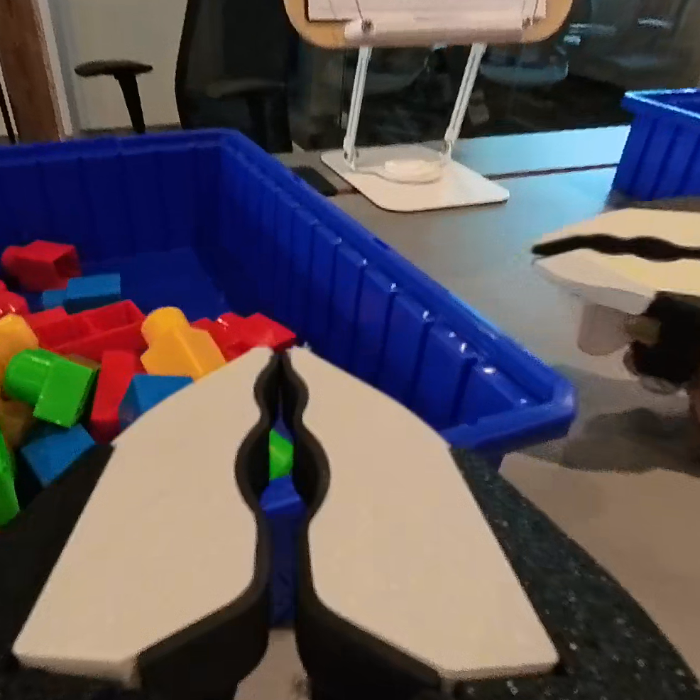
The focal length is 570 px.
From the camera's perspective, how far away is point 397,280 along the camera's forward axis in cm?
30.9

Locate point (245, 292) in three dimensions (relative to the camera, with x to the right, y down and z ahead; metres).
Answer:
(-0.092, -0.046, 0.473)

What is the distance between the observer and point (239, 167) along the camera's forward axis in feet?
1.56

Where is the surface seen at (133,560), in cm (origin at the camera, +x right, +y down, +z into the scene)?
(-2.9, 2.8, 7.0)

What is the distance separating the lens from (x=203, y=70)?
5.967 feet

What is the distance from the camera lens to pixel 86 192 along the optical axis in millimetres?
464

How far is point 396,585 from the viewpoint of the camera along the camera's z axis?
0.235 feet

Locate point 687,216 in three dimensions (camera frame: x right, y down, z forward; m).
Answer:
(0.171, -0.067, 0.331)

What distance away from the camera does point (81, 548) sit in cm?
7.1

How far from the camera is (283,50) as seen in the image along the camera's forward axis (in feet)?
5.35

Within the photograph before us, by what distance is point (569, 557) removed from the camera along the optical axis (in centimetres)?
7.9

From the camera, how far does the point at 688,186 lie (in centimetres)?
66.5
